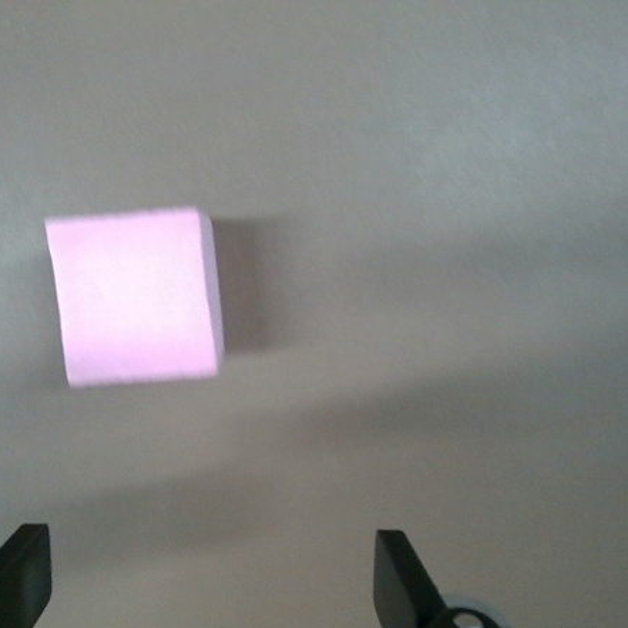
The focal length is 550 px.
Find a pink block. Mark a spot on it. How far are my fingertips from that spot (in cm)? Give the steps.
Where the fingertips would meet: at (213, 556), depth ≈ 16.4 cm
Pink block: at (134, 274), depth ≈ 20.8 cm
Ahead = object depth - fingertip depth = 20.8 - 16.4 = 4.4 cm
Right of the fingertips ≈ -3.2 cm
Down from the fingertips ≈ -9.0 cm
Total distance = sqrt(ahead^2 + right^2 + down^2) = sqrt(4.4^2 + (-3.2)^2 + (-9.0)^2) = 10.5 cm
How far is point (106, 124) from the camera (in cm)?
25.6
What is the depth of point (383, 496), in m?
0.28
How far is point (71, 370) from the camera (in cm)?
21.4
